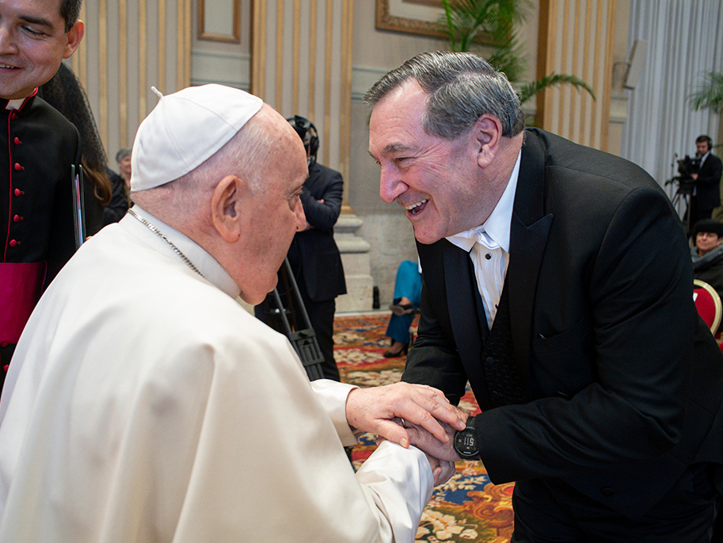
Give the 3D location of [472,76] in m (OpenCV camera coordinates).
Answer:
(0.25, -0.43, 1.40)

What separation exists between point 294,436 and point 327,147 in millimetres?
6761

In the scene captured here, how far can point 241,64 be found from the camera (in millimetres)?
7183

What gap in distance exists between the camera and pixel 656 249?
1.24 meters

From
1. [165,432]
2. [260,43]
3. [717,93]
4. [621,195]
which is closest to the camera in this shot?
[165,432]

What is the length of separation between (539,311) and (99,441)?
3.00ft

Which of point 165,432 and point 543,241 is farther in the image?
point 543,241

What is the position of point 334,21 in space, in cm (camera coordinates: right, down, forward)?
(-31, -290, 732)

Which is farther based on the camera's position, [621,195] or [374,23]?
[374,23]

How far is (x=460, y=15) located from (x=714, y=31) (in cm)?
711

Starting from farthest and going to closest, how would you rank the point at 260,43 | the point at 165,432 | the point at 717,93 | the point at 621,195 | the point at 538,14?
the point at 717,93 → the point at 538,14 → the point at 260,43 → the point at 621,195 → the point at 165,432

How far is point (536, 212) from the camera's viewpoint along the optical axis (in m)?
1.39

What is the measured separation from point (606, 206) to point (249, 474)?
0.87 metres

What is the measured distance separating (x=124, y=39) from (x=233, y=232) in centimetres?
645

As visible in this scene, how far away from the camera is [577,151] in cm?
147

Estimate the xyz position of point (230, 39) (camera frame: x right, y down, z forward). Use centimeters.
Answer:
(-148, -262, 712)

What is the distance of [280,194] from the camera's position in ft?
3.44

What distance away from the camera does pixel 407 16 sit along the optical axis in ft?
26.0

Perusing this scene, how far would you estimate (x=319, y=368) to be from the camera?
9.64 feet

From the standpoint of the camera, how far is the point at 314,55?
7.25m

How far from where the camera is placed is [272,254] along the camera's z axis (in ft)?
3.57

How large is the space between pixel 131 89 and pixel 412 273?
360cm

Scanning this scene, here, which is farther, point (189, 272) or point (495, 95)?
point (495, 95)
